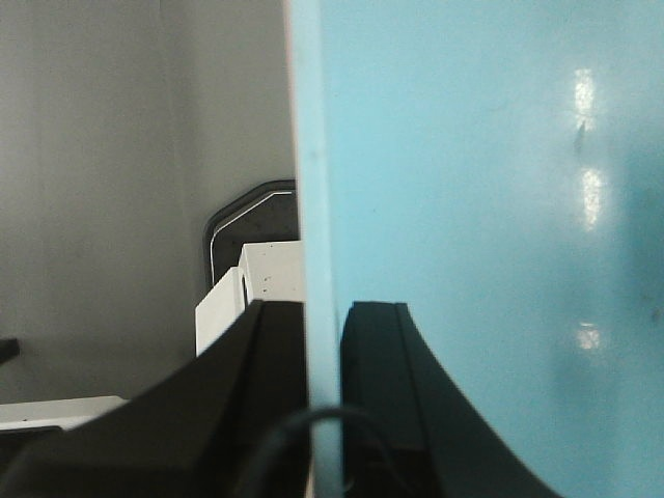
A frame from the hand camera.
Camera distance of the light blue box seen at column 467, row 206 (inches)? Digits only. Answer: 7
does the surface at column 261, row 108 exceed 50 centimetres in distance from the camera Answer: Yes.
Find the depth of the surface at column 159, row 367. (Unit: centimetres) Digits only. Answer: 105
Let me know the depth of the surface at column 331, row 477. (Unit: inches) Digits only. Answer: 3
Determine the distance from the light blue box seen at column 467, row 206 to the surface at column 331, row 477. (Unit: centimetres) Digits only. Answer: 11
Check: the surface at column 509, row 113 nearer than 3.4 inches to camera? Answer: No.
